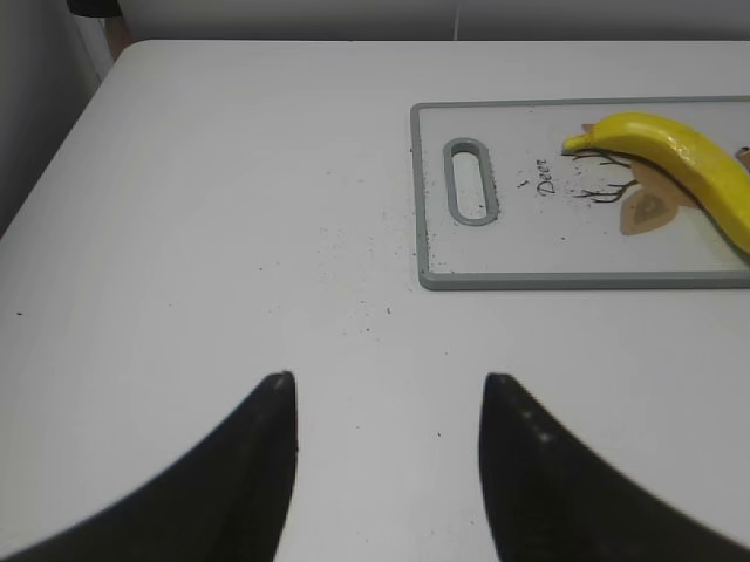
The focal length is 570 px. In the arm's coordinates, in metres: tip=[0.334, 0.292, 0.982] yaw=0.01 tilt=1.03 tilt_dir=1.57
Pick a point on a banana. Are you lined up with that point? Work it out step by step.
Banana: pixel (675, 146)
Where the gripper would land if lowered vertically: below the picture
Error right in the picture ≈ 0.242 m
Error up in the picture ≈ 0.322 m
Picture right, in the arm's axes = (cos(yaw), sin(yaw)) = (cos(0.01), sin(0.01)) = (1.000, 0.010)
Picture up, in the arm's axes = (-sin(yaw), cos(yaw)) = (-0.010, 1.000)
Move = error right × picture right + error up × picture up = 0.242 × (1.000, 0.010) + 0.322 × (-0.010, 1.000) = (0.239, 0.324) m
Target = tip + move = (0.334, 0.292) + (0.239, 0.324) = (0.573, 0.616) m
Length of the move = √(0.239² + 0.324²) = 0.403 m
Lined up (within 0.02 m)? 0.403 ≥ 0.02, so no
